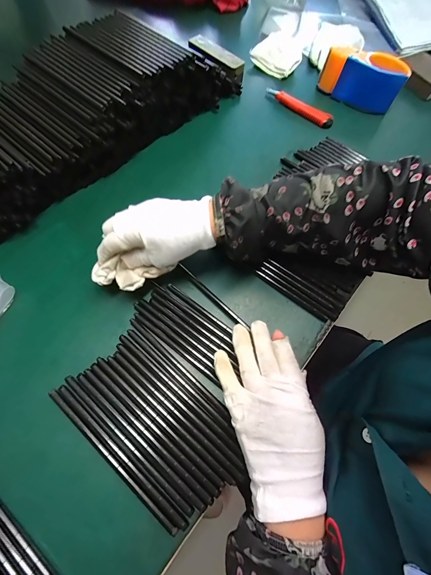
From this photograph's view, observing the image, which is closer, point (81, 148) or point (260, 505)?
point (260, 505)

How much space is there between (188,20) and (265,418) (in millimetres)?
839

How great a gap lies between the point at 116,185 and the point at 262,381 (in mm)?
341

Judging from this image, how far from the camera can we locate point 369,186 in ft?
0.74

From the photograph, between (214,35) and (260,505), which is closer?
(260,505)

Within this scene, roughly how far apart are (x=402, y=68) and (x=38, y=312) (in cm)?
67.3

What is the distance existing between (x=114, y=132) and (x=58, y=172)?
91 millimetres

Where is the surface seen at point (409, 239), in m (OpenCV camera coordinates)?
(0.165, -0.041, 0.220)

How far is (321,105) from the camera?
0.51 m

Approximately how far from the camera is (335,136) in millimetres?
562

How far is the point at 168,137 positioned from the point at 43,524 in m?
0.50

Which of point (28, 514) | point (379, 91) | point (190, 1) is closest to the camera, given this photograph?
point (28, 514)

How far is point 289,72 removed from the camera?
50.6cm

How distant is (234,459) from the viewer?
244 mm

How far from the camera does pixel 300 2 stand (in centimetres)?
61.2

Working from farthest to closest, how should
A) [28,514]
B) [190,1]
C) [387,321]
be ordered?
[387,321] > [190,1] > [28,514]

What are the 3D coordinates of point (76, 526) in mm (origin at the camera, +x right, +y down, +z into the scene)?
(-121, 208, 225)

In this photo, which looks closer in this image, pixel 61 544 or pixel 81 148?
pixel 61 544

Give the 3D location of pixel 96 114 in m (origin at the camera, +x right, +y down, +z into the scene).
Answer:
(-0.155, -0.226, 0.338)

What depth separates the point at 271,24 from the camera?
55.1cm

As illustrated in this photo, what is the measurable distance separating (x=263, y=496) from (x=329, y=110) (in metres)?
0.62

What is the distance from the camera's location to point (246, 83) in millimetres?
491

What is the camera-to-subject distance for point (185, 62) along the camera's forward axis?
376 millimetres
